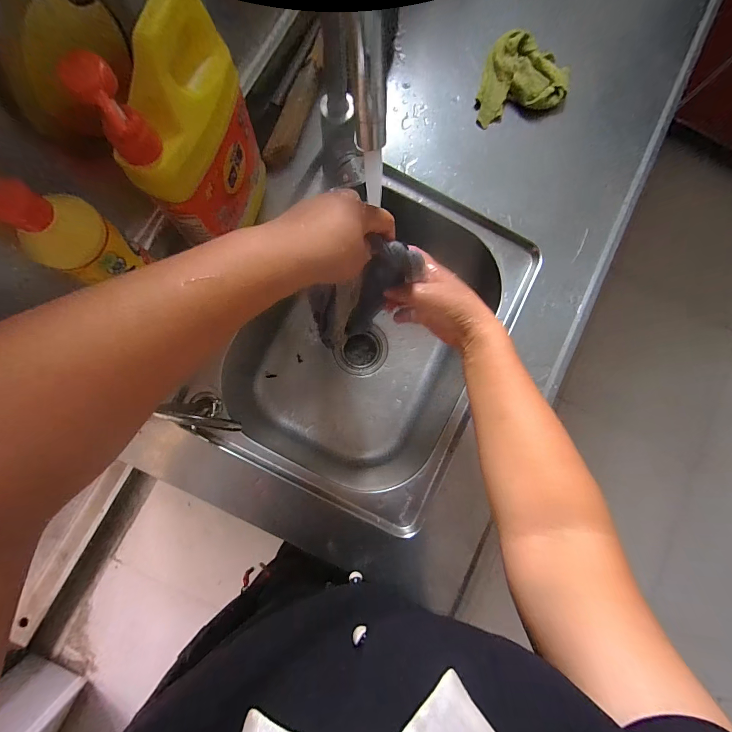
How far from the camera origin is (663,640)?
208mm

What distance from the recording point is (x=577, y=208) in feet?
1.740

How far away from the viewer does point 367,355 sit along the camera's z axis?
0.703m

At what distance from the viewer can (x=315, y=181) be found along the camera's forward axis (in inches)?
20.22

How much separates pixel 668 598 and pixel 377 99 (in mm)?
2209

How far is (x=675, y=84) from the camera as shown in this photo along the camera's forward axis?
0.579 m

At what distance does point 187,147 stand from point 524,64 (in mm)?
534

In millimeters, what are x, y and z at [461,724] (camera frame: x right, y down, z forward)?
(46, 174, 163)

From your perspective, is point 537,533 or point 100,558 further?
point 100,558

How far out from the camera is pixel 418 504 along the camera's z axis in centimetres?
46.6

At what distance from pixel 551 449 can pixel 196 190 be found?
40.3 cm

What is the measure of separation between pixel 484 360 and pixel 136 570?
1.344 meters

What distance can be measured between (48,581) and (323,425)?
1140mm

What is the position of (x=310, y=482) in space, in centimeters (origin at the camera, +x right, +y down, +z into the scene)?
(-7.7, 16.1, 46.3)

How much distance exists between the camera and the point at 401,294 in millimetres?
359

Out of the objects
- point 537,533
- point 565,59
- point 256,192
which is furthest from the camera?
point 565,59

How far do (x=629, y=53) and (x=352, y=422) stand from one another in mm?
859

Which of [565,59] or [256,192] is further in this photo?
[565,59]

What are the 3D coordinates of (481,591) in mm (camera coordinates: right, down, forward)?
(147, 288, 429)

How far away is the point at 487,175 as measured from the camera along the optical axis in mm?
528

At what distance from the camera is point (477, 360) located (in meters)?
0.346

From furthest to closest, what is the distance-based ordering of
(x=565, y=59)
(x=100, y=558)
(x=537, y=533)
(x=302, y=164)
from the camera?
(x=100, y=558)
(x=565, y=59)
(x=302, y=164)
(x=537, y=533)

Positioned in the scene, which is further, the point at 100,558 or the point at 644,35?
the point at 100,558
